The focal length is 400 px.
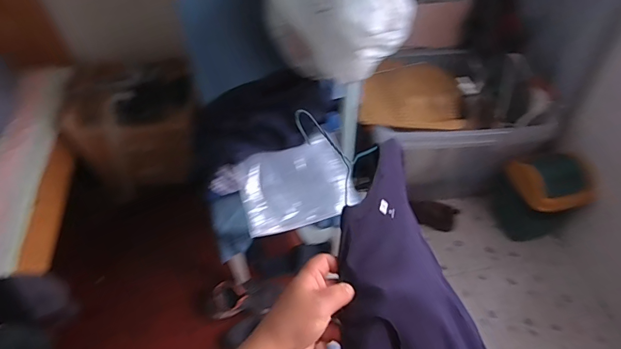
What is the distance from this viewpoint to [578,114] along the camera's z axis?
1688 mm

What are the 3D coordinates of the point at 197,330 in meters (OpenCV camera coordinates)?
(-0.485, 0.666, 1.699)

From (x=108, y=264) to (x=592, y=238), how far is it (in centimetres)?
187.1

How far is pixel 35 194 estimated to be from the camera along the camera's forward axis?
4.670ft

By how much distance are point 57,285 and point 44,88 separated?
0.81 m

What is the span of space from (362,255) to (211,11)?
1043 millimetres

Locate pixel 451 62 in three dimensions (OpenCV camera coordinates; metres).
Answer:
(0.601, -0.477, 1.696)

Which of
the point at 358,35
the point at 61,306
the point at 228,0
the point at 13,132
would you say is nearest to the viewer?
the point at 358,35

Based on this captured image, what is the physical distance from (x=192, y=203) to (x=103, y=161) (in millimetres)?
412

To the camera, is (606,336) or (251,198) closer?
(251,198)

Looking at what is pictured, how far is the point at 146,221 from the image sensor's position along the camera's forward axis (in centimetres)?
173.3

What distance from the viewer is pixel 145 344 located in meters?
1.55

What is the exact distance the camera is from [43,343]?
3.941 feet

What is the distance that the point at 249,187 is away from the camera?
121.8 centimetres

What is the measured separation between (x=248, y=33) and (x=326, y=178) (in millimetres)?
515

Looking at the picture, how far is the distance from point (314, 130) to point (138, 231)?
0.92 meters

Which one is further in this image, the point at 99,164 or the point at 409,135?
the point at 99,164

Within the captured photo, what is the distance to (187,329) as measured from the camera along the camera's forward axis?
5.508ft

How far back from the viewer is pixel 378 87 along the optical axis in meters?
1.53

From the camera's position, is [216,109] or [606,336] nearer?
[216,109]

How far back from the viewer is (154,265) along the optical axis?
5.556ft

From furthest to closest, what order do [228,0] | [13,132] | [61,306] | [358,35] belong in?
[13,132]
[61,306]
[228,0]
[358,35]

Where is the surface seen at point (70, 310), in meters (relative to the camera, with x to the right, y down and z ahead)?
(-0.835, 0.474, 1.383)
